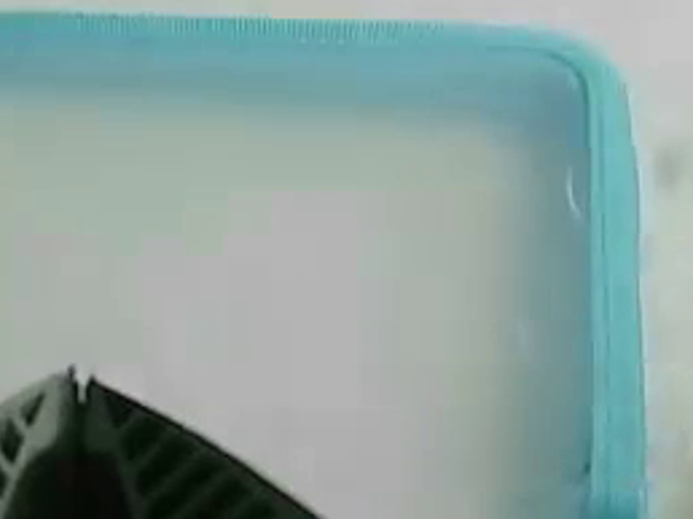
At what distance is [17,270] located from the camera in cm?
30.4

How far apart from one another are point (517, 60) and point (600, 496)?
4.73 inches

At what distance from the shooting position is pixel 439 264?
298 millimetres

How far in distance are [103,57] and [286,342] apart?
0.105 meters

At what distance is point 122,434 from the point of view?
120 millimetres

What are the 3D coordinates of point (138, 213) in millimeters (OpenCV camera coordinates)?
(-53, -11, 311)

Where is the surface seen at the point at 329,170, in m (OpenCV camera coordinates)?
(-0.004, -0.023, 0.314)

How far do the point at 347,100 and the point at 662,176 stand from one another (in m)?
0.079

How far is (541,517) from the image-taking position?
0.267 meters

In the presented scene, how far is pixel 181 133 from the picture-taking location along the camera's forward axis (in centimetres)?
32.3

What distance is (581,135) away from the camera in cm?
31.4

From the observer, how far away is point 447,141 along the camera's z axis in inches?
12.48

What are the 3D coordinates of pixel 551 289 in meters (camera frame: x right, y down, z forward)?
(0.046, 0.006, 0.293)

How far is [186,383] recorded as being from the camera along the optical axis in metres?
0.286

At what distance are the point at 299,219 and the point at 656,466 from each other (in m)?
0.098

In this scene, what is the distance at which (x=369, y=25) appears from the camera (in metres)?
0.334

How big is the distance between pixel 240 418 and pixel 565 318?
0.077m
